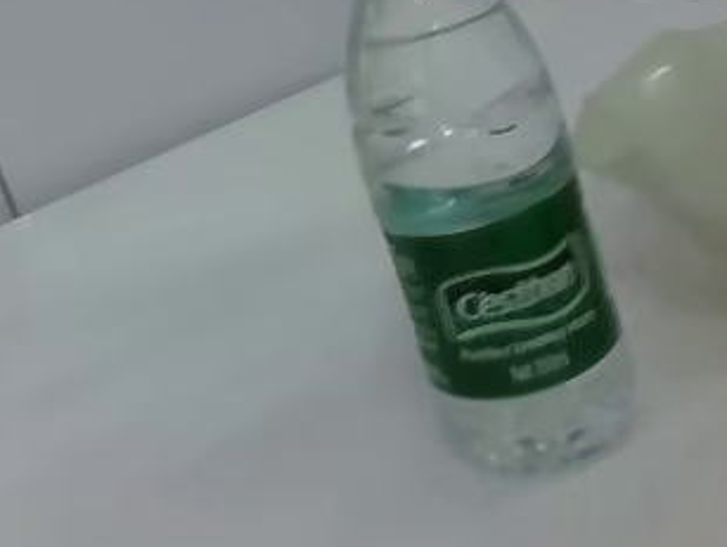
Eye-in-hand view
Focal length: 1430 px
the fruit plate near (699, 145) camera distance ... 55.4cm
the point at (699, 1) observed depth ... 82.8cm
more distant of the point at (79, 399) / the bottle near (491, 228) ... The point at (79, 399)
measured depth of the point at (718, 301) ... 49.2cm
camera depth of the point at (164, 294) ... 66.5cm
